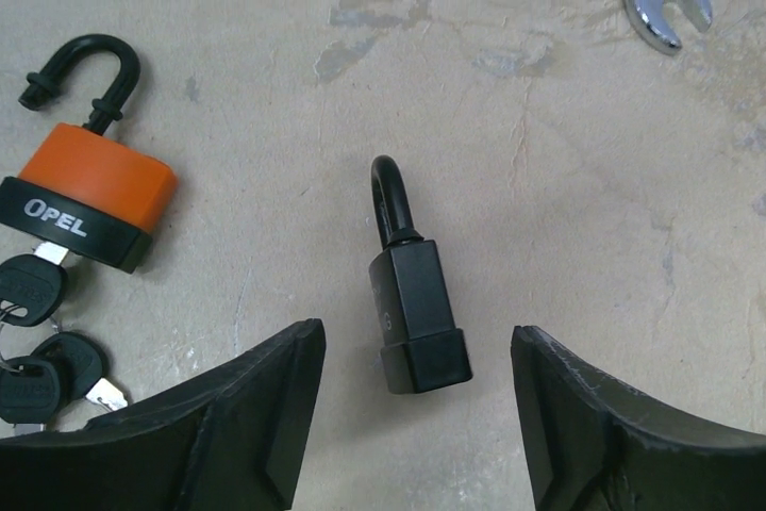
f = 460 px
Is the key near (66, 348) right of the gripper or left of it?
Left, as far as I can tell.
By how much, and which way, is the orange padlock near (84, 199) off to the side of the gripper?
Roughly 11.6 centimetres left for the orange padlock near (84, 199).
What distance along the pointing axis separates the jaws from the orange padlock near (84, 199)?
About 4.0 centimetres along the axis.
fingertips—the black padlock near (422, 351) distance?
Looks like 0.9 centimetres.
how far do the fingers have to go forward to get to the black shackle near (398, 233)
Looks like 2.8 centimetres.
